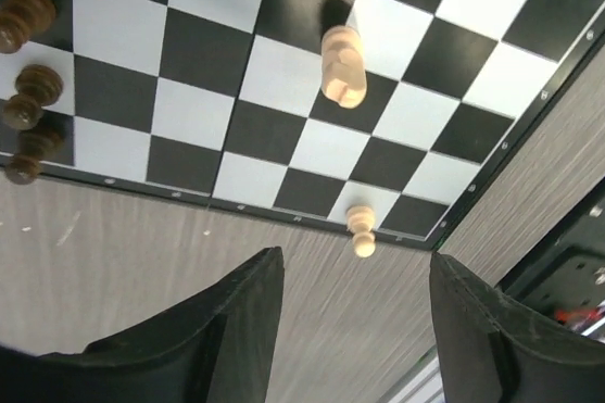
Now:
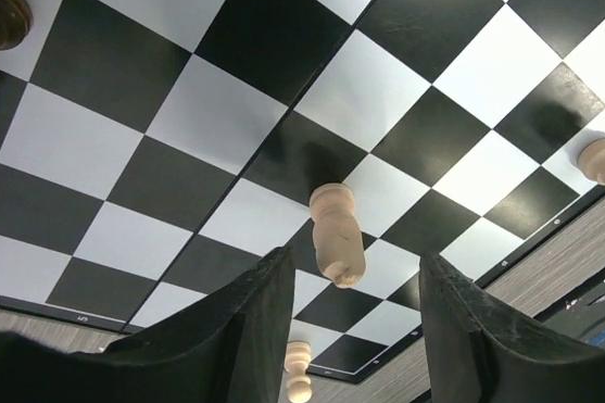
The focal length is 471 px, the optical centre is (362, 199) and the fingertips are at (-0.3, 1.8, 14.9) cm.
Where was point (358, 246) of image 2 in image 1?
[357, 70]
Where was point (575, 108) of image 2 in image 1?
out of view
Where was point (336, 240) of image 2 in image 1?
[334, 66]
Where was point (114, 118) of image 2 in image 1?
out of view
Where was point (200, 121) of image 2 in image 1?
out of view
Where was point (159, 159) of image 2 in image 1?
[186, 28]
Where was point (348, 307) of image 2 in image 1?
[396, 164]
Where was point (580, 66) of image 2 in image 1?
out of view
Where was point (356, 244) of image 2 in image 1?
[355, 69]
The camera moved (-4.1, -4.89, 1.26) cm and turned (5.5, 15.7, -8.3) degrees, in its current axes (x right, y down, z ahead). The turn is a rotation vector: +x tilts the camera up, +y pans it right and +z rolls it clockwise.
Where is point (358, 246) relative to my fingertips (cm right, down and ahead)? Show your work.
Same point in image 1: (357, 70)
Lens distortion: small
With the camera's turn undone = (357, 70) rotated by (-5.5, -15.7, 8.3) degrees = (242, 105)
Shift in y = 105 - 246 = -141 px
Pixels from centre = 105 - 199 = -94 px
Depth = (focal length * move down - pixels from centre * move ahead) / shift = (471 * (-4.89) - (-94) * 1.26) / (-141) = (-2303.19 - (-118.44)) / (-141) = -2184.75 / (-141) = 15.5 cm
Right of the camera = (x - centre x) * depth / focal length = (358 - 362) * 15.5 / 471 = -0.1 cm
Down from the camera = (y - centre y) * depth / focal length = (246 - 199) * 15.5 / 471 = 1.5 cm
Offset = (right, down, depth) - fingertips = (-0.1, 1.5, 15.5) - (-0.3, 1.8, 14.9) = (0.2, -0.3, 0.6) cm
Between the fingers? maybe
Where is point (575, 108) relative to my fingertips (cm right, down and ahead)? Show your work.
Same point in image 1: out of view, so can't triangulate
Estimated depth ~ 16.8 cm
Right of the camera = (x - centre x) * depth / focal length = (575 - 362) * 16.8 / 471 = 7.6 cm
Down from the camera = (y - centre y) * depth / focal length = (108 - 199) * 16.8 / 471 = -3.2 cm
Offset = (right, down, depth) - fingertips = (7.6, -3.2, 16.8) - (-0.3, 1.8, 14.9) = (7.9, -5.0, 1.9) cm
Between the fingers? no
